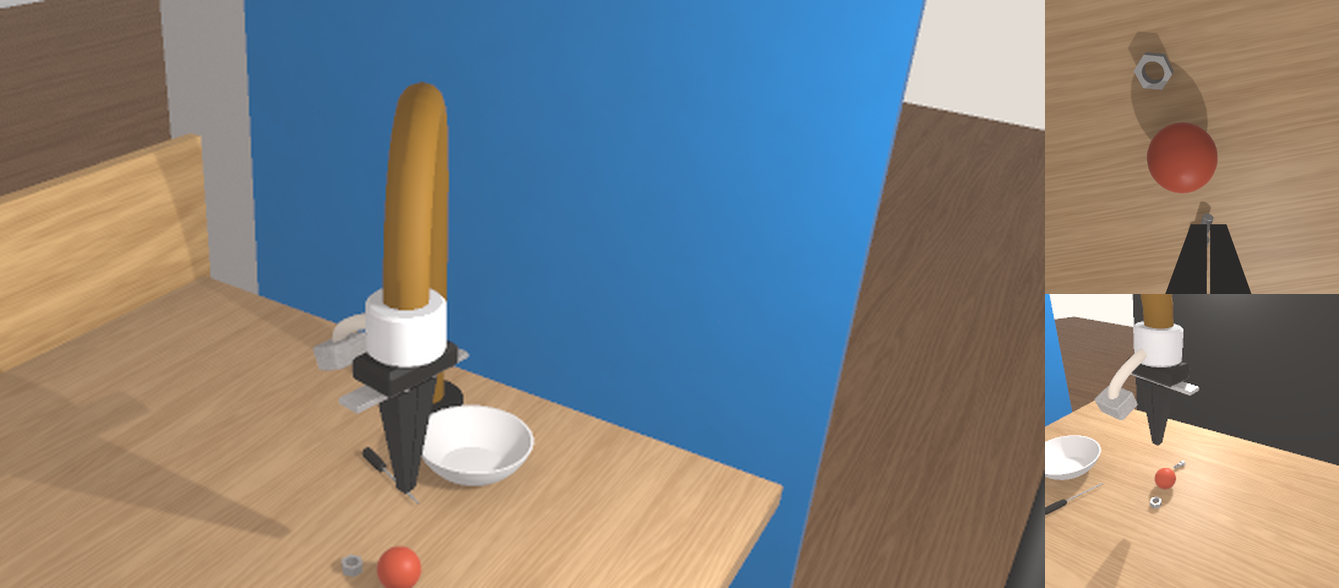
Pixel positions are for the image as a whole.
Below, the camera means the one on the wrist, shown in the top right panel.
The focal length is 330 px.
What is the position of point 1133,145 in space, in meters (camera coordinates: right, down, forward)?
(-0.039, -0.001, 0.225)

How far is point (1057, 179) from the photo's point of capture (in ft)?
0.78

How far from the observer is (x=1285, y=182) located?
9.14 inches

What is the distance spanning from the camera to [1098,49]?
0.20 m

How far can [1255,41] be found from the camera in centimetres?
19.4

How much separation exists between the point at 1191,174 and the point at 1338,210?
0.13 meters

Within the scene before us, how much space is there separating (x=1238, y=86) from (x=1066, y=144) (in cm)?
12.0

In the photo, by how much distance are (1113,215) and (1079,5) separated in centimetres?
14.3

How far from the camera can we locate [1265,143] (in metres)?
0.22

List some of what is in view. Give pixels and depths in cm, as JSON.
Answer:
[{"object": "nut", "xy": [1148, 80], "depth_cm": 19.9}, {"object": "ball", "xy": [1182, 157], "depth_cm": 18.2}]

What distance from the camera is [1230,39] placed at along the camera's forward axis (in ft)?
0.64

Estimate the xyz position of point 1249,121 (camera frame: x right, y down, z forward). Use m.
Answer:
(0.037, -0.016, 0.214)

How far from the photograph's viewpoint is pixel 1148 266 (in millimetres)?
269

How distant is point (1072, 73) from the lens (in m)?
0.21
